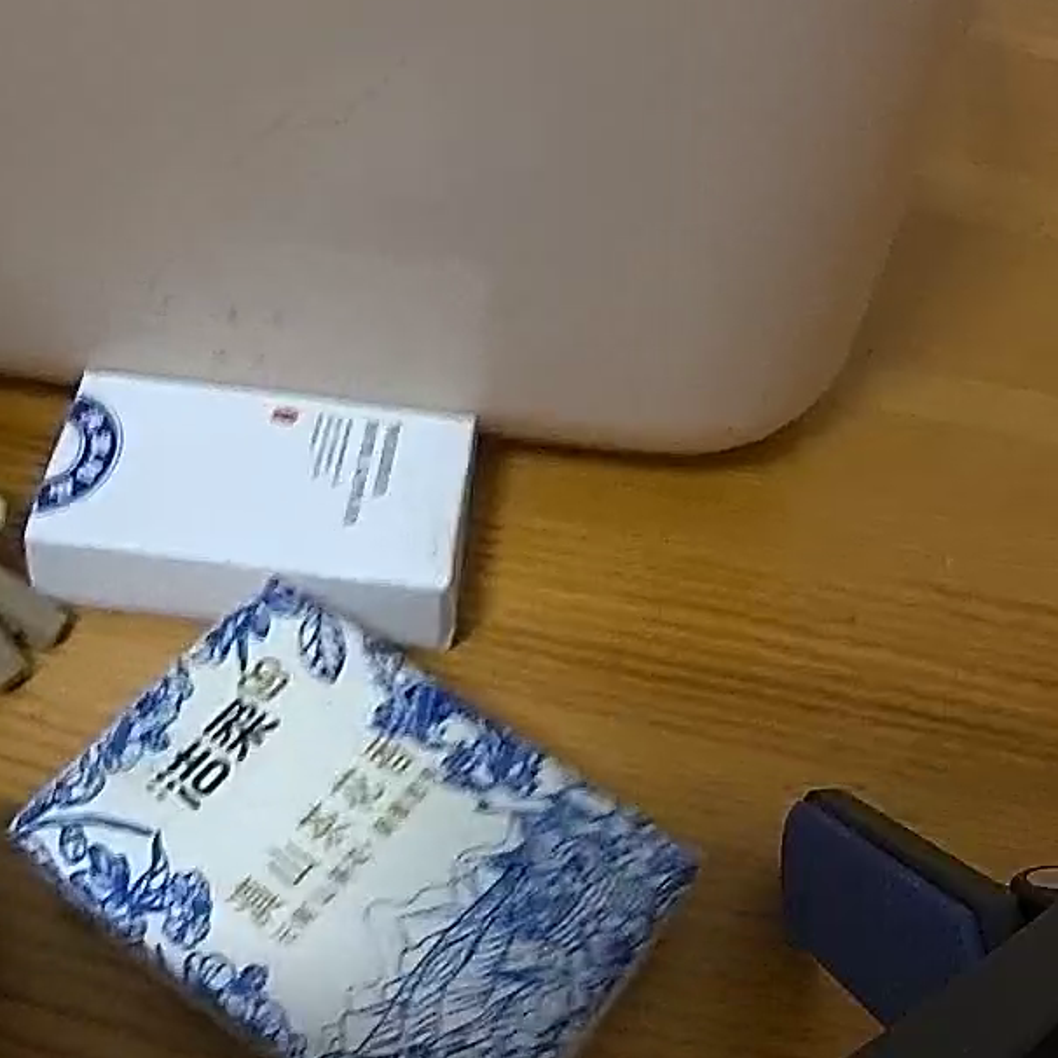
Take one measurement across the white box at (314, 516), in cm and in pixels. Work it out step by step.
Real span ≈ 6.1 cm
Opposite edges: (39, 483), (467, 535)
Span in the image = √((467 − 39)² + (535 − 483)²) = 431 px
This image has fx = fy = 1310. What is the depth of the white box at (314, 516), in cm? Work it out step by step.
Distance from the camera = focal length × real span / span in the image = 1310 × 6.1 / 431 = 18.5 cm
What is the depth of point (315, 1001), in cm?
12.6
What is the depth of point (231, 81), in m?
0.14
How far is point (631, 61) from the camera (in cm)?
13.5
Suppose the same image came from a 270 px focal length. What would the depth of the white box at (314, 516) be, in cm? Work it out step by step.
Distance from the camera = focal length × real span / span in the image = 270 × 6.1 / 431 = 3.8 cm
